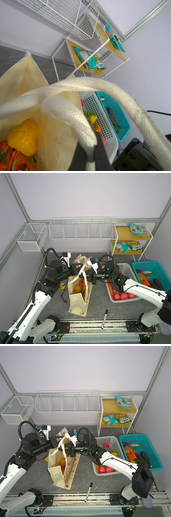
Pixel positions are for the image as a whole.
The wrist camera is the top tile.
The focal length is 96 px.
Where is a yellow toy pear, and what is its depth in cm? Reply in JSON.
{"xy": [22, 137], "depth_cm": 23.3}
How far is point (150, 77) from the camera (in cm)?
68.9
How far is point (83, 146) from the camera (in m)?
0.068
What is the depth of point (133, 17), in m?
0.658
